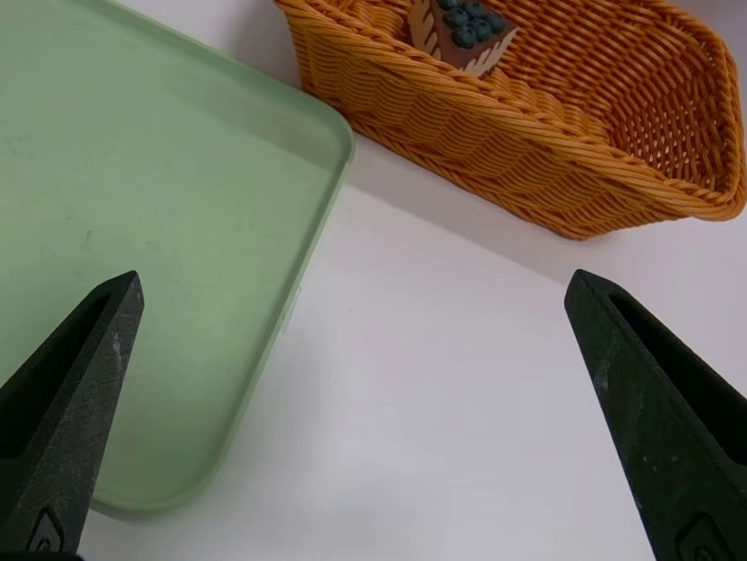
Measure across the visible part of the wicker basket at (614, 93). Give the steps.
Physical size ~ 23.7 cm
Edge pixels: (348, 119), (740, 119)
Size in pixels = 740 - 348 = 392 px
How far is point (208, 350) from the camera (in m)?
0.27
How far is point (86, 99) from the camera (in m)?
0.32
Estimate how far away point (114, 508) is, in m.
0.23
